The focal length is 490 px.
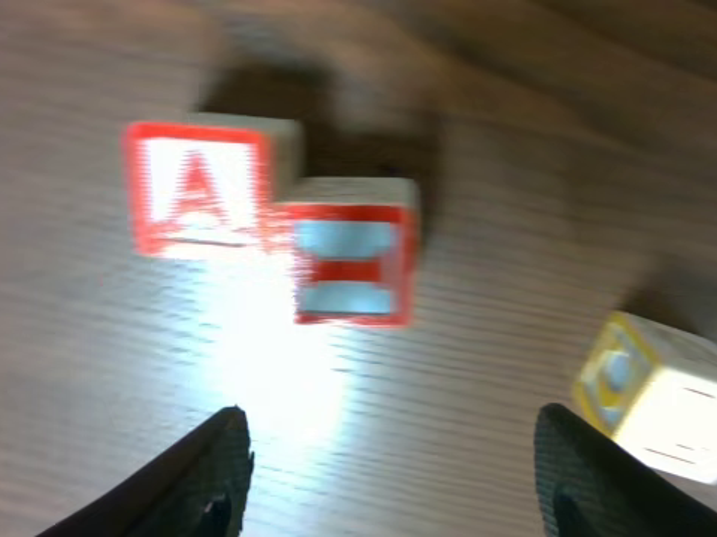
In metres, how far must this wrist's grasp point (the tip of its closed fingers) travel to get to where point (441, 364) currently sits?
0.058

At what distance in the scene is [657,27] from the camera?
11.0 centimetres

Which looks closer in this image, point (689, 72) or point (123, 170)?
point (689, 72)

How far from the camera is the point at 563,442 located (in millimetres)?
77

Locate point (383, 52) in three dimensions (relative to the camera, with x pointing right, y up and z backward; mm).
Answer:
(6, 54, -120)

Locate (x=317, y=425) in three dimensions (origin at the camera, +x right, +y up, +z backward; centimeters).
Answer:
(-1.3, -5.3, -16.3)

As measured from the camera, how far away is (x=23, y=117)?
0.447 ft

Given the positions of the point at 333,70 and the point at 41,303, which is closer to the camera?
the point at 333,70

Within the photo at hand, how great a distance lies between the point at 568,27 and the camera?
0.113 m

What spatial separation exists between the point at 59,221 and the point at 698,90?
17.8 centimetres

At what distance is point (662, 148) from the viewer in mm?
120

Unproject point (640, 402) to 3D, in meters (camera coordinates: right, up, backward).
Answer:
(0.069, -0.033, -0.114)

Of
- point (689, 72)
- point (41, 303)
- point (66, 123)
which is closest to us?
point (689, 72)

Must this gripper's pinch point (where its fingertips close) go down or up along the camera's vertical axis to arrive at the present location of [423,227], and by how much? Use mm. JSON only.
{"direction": "up", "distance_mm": 46}

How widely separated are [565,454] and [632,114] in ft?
0.290

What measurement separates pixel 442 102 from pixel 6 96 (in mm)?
117

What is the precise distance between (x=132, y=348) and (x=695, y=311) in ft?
0.566

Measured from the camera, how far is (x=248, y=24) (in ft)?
0.398

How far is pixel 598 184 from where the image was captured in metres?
0.125

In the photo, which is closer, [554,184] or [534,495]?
[554,184]

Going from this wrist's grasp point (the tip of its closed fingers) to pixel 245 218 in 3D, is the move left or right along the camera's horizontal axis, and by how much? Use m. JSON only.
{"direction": "left", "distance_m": 0.030}

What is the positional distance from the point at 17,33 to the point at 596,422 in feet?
0.607

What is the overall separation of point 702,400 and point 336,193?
0.100 m

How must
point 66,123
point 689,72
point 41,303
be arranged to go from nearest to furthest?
point 689,72, point 66,123, point 41,303

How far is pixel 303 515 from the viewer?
17.8 cm

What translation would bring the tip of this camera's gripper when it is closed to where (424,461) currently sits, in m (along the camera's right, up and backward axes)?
(0.018, -0.031, -0.069)

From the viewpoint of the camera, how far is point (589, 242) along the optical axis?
0.428ft
